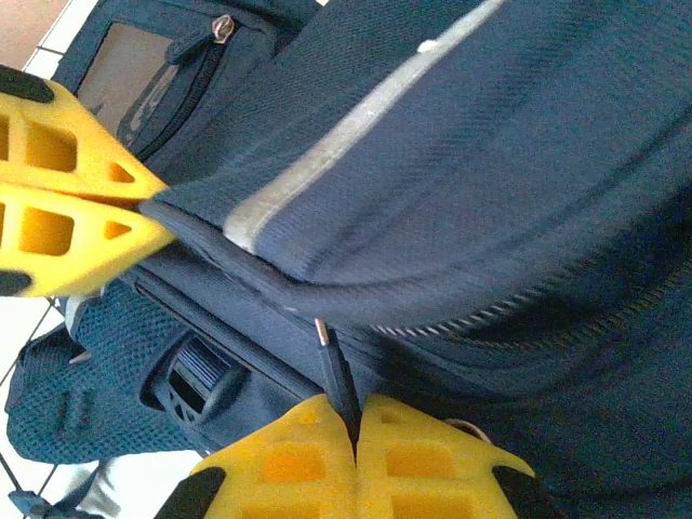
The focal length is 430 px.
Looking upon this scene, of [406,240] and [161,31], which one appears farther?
[161,31]

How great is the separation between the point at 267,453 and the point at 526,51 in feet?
0.26

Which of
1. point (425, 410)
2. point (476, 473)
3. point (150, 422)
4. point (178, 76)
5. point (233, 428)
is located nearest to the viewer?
point (476, 473)

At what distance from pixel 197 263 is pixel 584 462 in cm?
11.3

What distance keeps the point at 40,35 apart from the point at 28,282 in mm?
576

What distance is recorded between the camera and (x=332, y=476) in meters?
0.06

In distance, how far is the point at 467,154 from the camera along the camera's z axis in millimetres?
70

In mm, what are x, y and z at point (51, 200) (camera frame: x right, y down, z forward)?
(-67, -14, 96)

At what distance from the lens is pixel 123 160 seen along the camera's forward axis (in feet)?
0.35

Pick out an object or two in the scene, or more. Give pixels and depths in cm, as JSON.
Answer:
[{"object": "black buckle", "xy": [200, 381], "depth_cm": 17.0}]

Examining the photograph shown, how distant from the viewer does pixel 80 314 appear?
0.709ft

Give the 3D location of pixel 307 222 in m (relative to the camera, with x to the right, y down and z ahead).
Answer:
(-0.007, -0.007, 0.074)

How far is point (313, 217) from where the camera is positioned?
0.07m

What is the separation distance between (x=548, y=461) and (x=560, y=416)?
0.44 inches

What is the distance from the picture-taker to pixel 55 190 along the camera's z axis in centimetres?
9.7

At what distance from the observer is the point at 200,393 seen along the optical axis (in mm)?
171

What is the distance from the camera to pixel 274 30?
0.18 m

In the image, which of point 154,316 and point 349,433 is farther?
point 154,316
